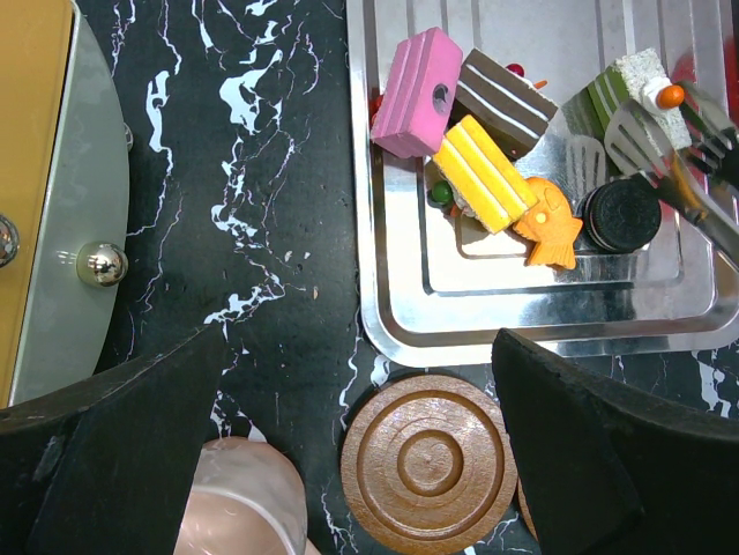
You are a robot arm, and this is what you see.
Operator: The yellow sweet at x=476, y=167 — real length? I need it in cm.
Robot: 6.4 centimetres.
Operator: Grasp planning: width of the yellow sweet at x=476, y=167? I need it in cm.
Robot: 3.3 centimetres.
Operator: how far is the yellow sweet at x=476, y=167 from the brown saucer at x=430, y=474 in real life
I need it in cm.
Robot: 18.5 centimetres.
Operator: So how far away from us is the yellow sweet at x=476, y=167 in this picture? I need it in cm.
Robot: 25.7 centimetres.
